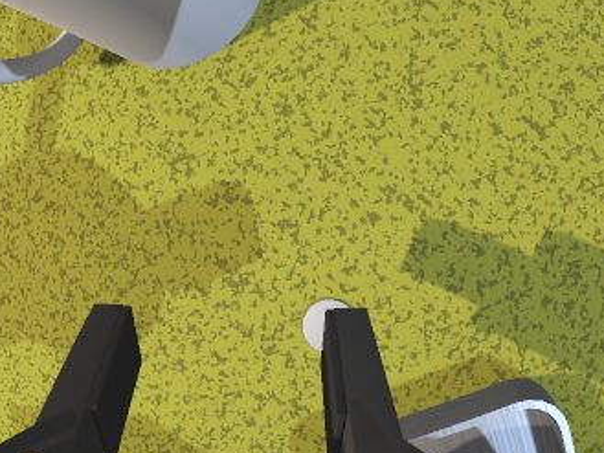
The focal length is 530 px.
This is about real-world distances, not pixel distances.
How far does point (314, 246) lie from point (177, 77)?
0.297 feet

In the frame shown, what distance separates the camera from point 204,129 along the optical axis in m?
0.209

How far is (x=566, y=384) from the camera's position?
0.183m

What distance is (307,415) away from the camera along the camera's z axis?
204 mm

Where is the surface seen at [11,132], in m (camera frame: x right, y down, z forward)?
(-0.141, -0.048, 0.229)

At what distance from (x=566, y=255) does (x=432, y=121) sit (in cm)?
7.1

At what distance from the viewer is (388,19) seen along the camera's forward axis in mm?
192

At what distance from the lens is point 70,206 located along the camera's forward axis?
0.731ft

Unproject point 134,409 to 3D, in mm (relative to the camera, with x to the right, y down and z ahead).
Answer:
(-75, 83, 220)

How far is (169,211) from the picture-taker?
0.213 metres

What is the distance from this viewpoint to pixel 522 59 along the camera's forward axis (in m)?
0.183

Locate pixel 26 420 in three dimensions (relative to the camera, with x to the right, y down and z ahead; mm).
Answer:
(-143, 101, 235)

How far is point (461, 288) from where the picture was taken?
19.1 cm

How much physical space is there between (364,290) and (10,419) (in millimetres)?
199

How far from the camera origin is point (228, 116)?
20.6 centimetres
